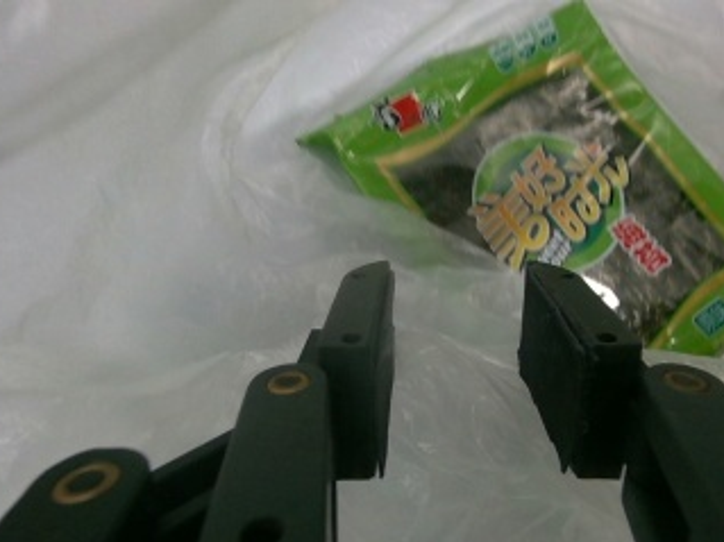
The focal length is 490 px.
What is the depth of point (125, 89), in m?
0.180
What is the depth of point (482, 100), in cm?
16.5
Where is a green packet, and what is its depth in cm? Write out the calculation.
Position in the image: (523, 141)
Edge pixels: (433, 61), (667, 347)
Span in the image = sqrt((667 - 433)^2 + (347 - 61)^2) = 370 px
Real span: about 11.8 cm
Depth = focal length * real span / span in the image = 490 * 11.8 / 370 = 15.6 cm
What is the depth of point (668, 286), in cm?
15.1
